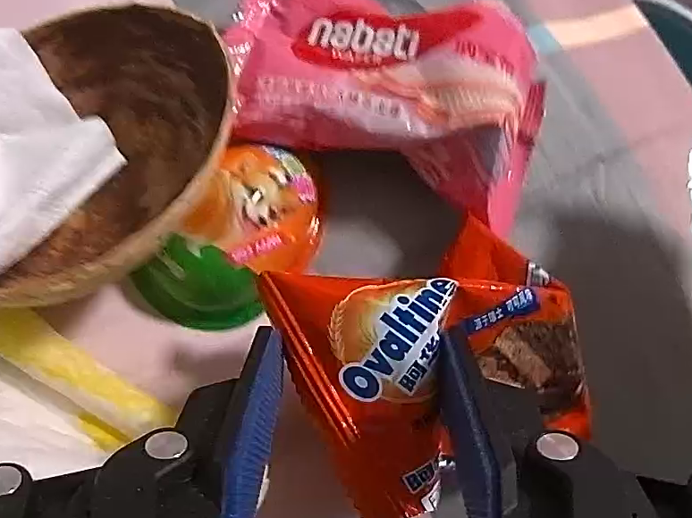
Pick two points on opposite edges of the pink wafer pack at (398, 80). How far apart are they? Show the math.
True size ≈ 10.5 cm
Edges: (237, 21), (537, 131)
Apparent size = sqrt((537 - 237)^2 + (131 - 21)^2) = 320 px
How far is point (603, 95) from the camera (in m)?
0.24
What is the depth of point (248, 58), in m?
0.16
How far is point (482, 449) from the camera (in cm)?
7.8
